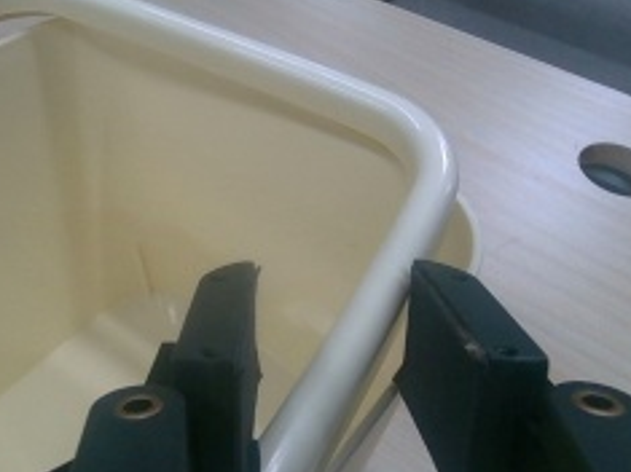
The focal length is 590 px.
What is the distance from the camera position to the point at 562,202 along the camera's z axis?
1.171ft

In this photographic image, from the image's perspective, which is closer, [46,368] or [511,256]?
[46,368]

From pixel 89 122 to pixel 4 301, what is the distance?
77 millimetres

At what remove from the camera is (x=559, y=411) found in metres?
0.067

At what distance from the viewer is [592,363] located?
285 millimetres

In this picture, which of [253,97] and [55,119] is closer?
[253,97]

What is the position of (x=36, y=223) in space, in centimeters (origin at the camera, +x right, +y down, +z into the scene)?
(-10.6, -0.5, 21.6)

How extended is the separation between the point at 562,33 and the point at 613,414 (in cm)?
195.5

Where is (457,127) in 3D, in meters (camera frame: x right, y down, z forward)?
(0.093, -0.071, 0.397)

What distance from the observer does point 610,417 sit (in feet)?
0.216

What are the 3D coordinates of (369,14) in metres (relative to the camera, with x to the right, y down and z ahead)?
(0.042, -0.178, 0.483)

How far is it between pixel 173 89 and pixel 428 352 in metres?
0.139

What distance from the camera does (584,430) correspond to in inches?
2.47

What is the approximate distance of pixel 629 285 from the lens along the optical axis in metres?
0.319

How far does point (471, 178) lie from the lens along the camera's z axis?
0.365 metres

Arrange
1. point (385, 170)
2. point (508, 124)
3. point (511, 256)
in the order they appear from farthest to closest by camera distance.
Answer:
point (508, 124), point (511, 256), point (385, 170)

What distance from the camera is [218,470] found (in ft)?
0.226

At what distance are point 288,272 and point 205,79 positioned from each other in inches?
2.85

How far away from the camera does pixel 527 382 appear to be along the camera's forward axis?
0.071 meters

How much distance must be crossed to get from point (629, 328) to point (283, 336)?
18.4 cm

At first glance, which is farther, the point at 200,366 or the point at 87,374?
the point at 87,374

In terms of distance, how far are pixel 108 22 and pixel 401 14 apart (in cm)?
35.4

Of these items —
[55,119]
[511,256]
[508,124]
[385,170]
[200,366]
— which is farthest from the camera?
[508,124]
